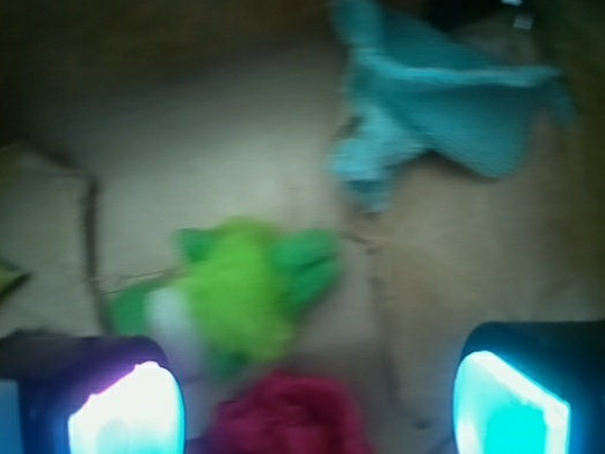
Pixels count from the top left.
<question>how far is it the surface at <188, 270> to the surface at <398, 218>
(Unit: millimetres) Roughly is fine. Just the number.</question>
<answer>82</answer>
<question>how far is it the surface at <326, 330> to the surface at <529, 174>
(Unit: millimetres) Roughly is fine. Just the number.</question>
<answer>101</answer>
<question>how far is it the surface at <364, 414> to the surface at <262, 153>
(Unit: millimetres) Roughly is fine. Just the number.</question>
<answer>106</answer>
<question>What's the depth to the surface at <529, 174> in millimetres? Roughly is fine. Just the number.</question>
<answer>149</answer>
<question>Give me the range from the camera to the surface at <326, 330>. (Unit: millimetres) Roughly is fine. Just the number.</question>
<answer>142</answer>
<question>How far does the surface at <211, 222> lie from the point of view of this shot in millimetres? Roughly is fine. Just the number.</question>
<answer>145</answer>
